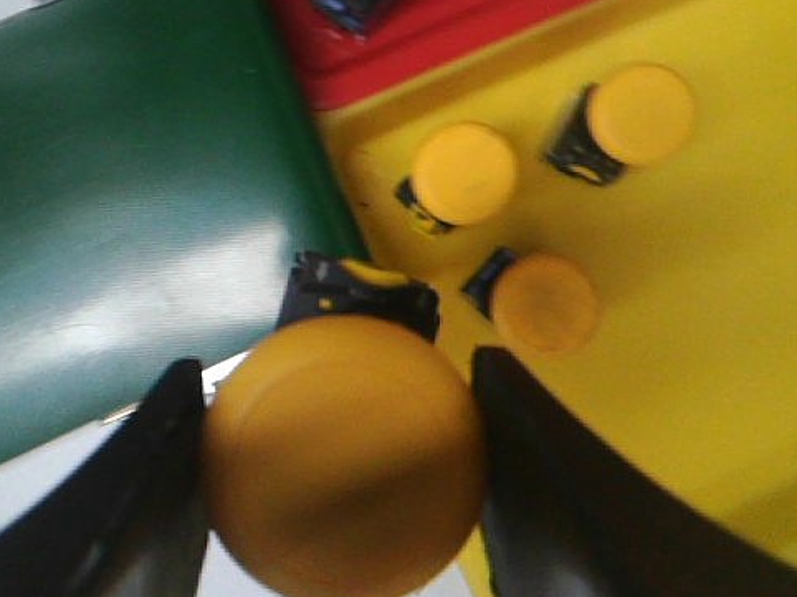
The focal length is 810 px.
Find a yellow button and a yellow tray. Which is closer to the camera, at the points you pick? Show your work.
Yellow button: pixel (343, 439), depth ≈ 9.9 cm
Yellow tray: pixel (721, 372), depth ≈ 35.8 cm
Depths: 9.9 < 35.8
Answer: yellow button
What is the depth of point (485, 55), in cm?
34.2
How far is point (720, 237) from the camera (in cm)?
36.3
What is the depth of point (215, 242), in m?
0.298
